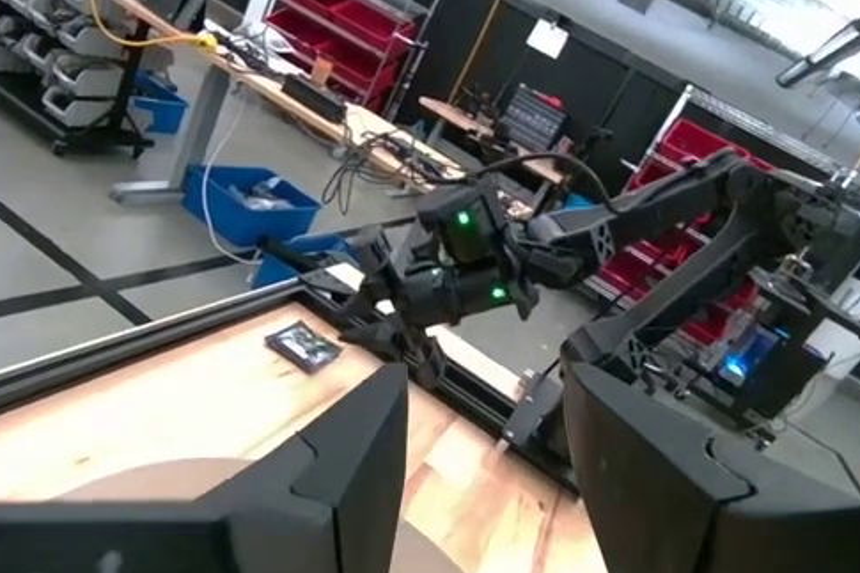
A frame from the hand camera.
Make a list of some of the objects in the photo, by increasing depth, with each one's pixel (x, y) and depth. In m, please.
- blue plastic bin: [272, 270]; 2.320 m
- blue plastic bin: [240, 226]; 2.545 m
- blue plastic bin: [167, 109]; 3.184 m
- wooden desk: [444, 112]; 4.070 m
- red storage bin: [371, 25]; 4.318 m
- red storage bin: [355, 70]; 4.396 m

